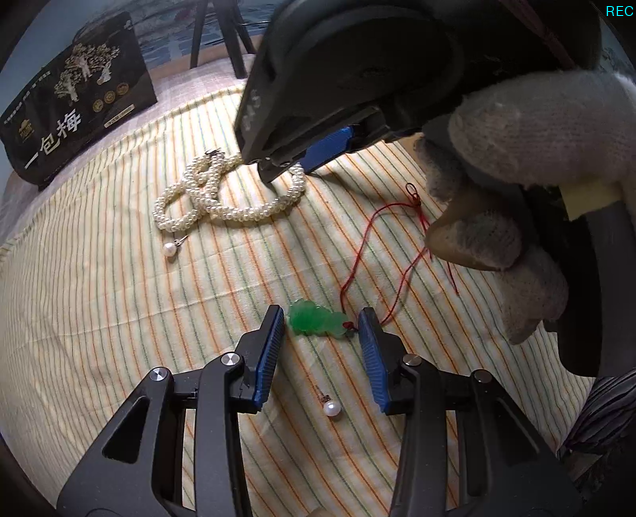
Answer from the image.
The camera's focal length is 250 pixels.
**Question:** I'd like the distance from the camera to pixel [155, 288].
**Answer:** 12.4 centimeters.

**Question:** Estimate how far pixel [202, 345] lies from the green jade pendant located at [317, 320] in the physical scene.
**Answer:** 6.4 centimeters.

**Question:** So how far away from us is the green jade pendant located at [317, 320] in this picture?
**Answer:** 12.1 centimeters.

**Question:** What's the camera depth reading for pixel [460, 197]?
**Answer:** 6.5 centimeters.

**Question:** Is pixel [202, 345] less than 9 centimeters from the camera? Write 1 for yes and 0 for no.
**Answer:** 0

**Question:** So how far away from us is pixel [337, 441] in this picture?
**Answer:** 9.6 centimeters.

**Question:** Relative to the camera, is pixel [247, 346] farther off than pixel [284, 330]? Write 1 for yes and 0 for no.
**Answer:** 0

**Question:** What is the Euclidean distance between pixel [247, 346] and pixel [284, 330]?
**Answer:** 3.4 centimeters.

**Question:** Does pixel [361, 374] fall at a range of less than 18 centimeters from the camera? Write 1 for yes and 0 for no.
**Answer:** 1

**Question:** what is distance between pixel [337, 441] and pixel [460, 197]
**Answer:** 12.1 centimeters.

